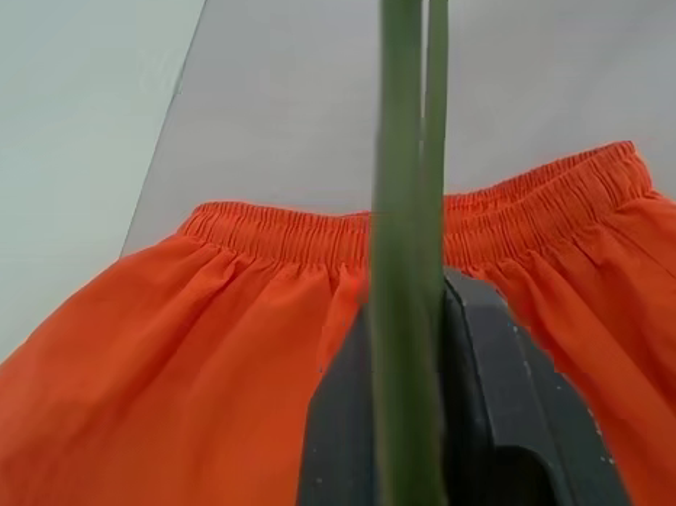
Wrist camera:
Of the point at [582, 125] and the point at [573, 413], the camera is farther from the point at [582, 125].
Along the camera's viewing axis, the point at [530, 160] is 30.9 cm out.
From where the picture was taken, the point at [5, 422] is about 23.9 cm away.
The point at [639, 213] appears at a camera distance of 23.1 cm.
